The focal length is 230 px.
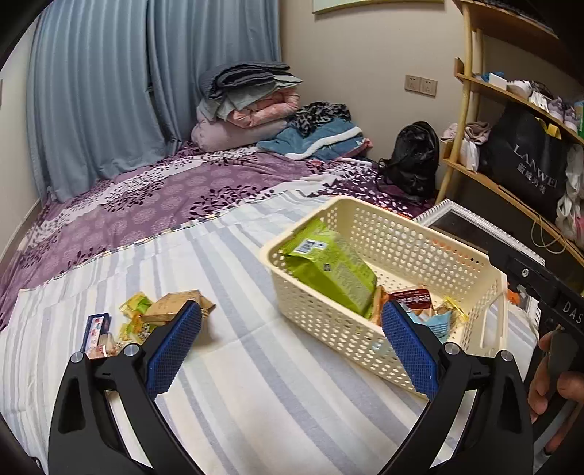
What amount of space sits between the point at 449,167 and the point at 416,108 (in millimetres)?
458

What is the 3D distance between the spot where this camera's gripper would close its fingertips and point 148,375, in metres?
0.090

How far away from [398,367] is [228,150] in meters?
1.319

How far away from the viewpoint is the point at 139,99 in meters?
0.897

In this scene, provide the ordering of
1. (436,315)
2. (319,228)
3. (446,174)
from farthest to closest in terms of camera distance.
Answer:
(446,174) > (319,228) > (436,315)

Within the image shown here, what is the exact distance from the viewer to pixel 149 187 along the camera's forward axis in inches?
34.60

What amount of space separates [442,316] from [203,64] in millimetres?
1781

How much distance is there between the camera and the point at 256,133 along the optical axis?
1216mm

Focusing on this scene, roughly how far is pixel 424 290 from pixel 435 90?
99.1 cm

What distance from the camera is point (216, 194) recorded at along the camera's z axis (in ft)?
2.607

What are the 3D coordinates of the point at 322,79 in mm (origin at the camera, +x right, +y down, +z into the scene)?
(218, -1043, 1186)

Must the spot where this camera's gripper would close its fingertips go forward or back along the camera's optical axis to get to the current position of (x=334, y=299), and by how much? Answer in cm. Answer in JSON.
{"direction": "forward", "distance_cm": 13.2}

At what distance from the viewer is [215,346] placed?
0.258 meters

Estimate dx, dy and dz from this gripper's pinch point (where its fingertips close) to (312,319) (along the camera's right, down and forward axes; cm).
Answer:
(2.7, 5.6, 11.3)

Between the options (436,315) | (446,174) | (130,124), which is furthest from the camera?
(130,124)

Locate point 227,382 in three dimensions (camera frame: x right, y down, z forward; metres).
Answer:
(-0.073, 0.168, 0.218)

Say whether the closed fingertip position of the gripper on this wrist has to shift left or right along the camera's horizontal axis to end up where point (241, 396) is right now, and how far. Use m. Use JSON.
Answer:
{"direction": "left", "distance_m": 0.054}

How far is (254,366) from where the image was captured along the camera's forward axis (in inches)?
9.31

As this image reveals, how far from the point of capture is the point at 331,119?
3.726 feet

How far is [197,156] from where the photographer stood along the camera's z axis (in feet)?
3.729

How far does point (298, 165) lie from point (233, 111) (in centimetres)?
50.9

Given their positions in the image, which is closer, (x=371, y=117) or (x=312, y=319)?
(x=312, y=319)

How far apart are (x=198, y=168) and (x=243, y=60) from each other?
997mm

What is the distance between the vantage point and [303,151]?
111.6cm

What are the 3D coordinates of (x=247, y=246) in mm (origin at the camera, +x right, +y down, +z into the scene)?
(-82, 14, 436)
